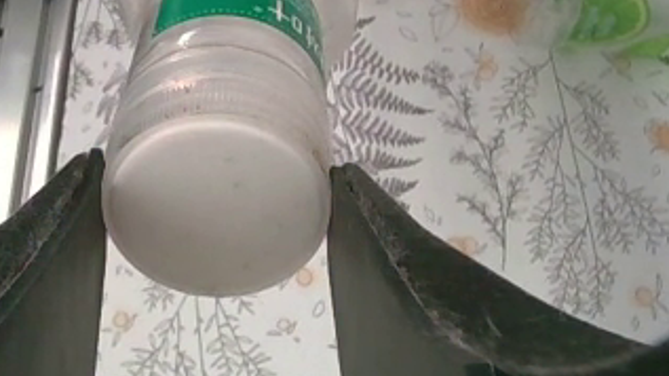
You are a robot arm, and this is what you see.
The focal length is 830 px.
Someone facing the camera is told to glance toward the white cap at <218, 148>. With 12 o'clock straight ahead, should they glance nearer 3 o'clock or 9 o'clock? Return JSON. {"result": "3 o'clock"}
If the image were mistakenly rotated a full 360 degrees, which side of centre would the white cap at <218, 148> land on, left or right? Return JSON. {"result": "left"}
